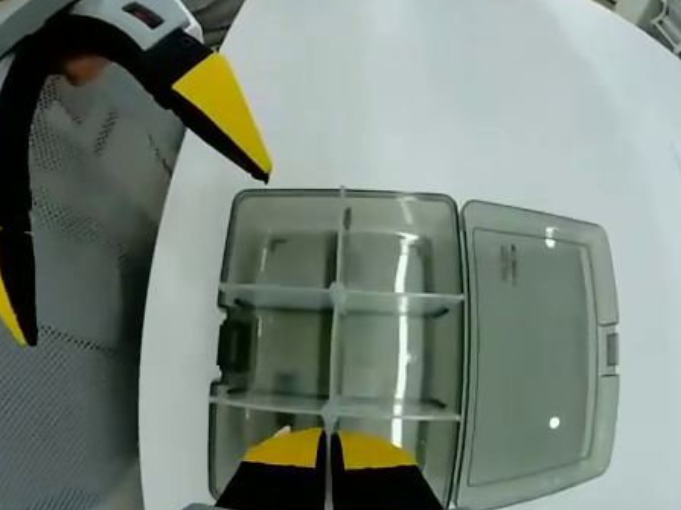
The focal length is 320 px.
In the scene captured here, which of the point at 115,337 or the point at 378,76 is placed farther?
the point at 378,76

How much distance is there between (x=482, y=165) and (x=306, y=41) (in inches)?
8.27

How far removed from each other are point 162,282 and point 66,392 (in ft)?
0.364

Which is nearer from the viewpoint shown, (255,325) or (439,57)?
(255,325)

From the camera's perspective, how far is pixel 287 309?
0.615 feet

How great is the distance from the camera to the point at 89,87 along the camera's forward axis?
16.8 cm

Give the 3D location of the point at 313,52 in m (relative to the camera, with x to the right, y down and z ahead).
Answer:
(-0.024, -0.197, 0.267)

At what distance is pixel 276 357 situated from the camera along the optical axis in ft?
0.588

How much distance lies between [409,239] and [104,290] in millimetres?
231

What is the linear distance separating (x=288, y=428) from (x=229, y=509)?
11.6 centimetres

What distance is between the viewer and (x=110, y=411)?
17.4 centimetres

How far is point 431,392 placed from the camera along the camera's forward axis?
0.165 meters

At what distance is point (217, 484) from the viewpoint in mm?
115

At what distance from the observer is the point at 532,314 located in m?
0.155

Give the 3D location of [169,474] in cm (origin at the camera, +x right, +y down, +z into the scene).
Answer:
(-11.5, 14.4, 15.6)

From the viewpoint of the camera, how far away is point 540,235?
0.171m

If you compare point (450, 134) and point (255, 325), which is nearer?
point (255, 325)

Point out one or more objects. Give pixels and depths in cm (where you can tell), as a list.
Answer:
- short divider [329,422]
- mesh chair [57,419]
- white table [451,67]: 25.4 cm
- open box [230,261]: 15.2 cm
